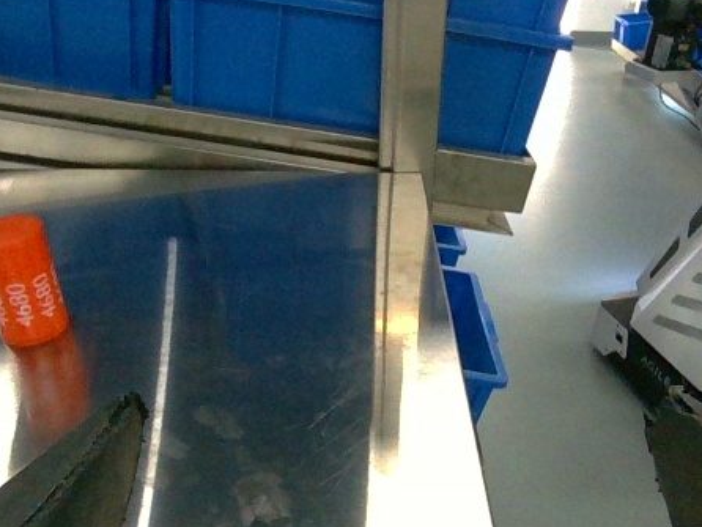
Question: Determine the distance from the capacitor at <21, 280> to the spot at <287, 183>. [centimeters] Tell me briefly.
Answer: Straight line: 34.4 centimetres.

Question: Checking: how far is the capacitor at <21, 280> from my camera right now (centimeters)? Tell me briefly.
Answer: Somewhere near 41.7 centimetres.

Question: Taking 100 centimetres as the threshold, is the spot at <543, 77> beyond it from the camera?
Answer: no

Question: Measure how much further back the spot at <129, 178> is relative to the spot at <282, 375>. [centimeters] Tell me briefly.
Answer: Looks like 29.0 centimetres.

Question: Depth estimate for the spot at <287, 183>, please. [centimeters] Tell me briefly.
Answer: Around 71.0 centimetres.

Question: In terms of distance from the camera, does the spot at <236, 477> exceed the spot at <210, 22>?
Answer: no

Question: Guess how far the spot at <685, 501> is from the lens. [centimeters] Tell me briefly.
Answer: 9.0 centimetres from the camera.

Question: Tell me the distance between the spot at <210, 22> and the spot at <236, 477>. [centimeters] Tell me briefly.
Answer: Best guess: 56.5 centimetres.

